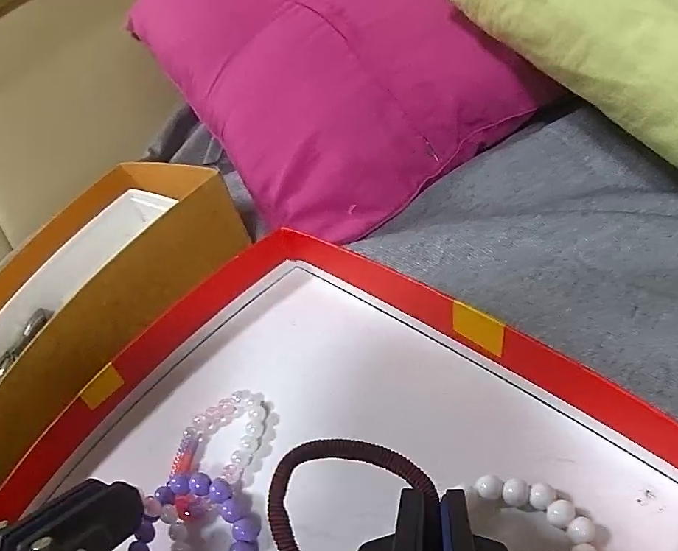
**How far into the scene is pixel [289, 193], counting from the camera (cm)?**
29.0 cm

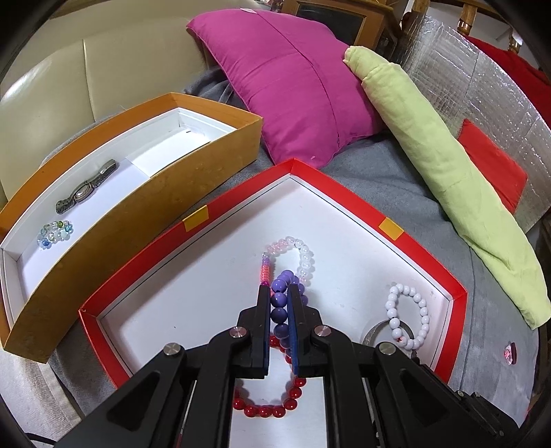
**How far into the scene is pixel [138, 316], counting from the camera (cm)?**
13.1 cm

